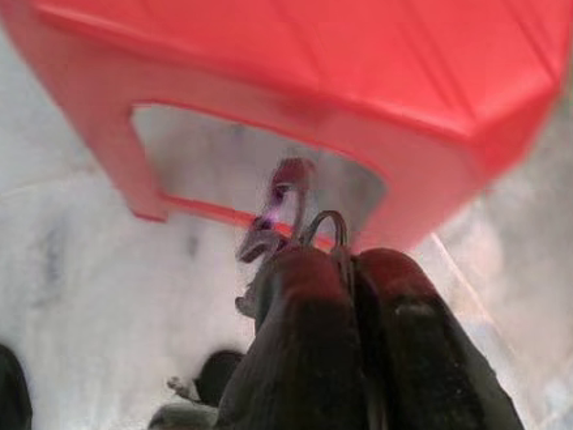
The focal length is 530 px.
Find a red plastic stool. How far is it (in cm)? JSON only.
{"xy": [410, 56], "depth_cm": 22.4}
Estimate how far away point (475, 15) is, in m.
0.228
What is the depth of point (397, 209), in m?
0.344
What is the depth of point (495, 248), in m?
0.696
